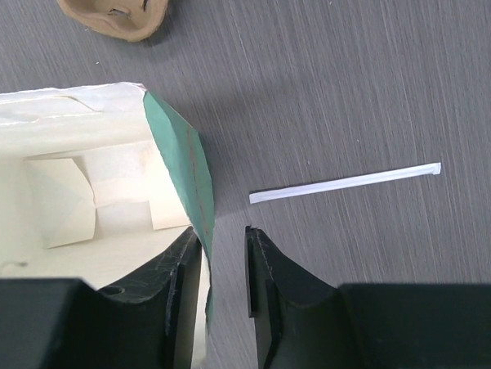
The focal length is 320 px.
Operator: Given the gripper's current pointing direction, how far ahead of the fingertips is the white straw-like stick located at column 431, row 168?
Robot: 19.9 cm
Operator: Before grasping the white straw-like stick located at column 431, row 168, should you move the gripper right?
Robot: Yes
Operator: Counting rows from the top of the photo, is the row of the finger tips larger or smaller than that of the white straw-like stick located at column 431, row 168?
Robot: Larger
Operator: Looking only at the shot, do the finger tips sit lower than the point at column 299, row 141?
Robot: Yes
